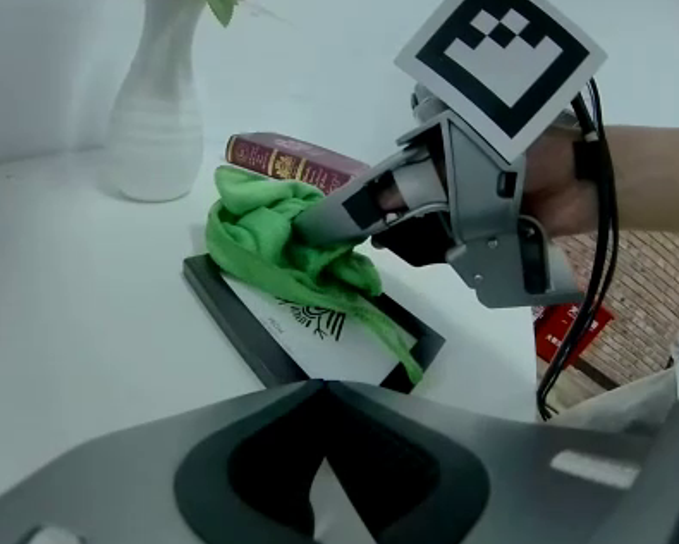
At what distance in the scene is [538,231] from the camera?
0.12 meters

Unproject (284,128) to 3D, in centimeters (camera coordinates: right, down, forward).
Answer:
(-13.5, -36.4, 59.0)

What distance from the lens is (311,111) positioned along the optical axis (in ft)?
2.06

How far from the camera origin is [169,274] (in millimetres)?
157

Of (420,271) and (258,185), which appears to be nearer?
(258,185)

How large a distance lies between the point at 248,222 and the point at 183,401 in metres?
0.12

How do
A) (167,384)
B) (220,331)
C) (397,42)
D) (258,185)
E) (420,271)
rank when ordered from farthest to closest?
(397,42) → (420,271) → (258,185) → (220,331) → (167,384)

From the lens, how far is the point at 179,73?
0.17 m

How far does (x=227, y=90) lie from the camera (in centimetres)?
41.4

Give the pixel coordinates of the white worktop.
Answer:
(43, 341)

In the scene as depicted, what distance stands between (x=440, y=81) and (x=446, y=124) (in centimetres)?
1.8

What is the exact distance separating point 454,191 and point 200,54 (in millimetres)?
503

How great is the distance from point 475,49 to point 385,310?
6.27 inches

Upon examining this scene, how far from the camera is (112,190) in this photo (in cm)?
21.1

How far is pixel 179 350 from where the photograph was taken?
11.9 cm

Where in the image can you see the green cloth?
(269,238)

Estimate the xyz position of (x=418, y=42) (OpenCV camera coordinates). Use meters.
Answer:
(0.034, -0.093, 0.082)

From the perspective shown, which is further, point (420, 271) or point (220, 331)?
point (420, 271)

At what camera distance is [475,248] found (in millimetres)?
131
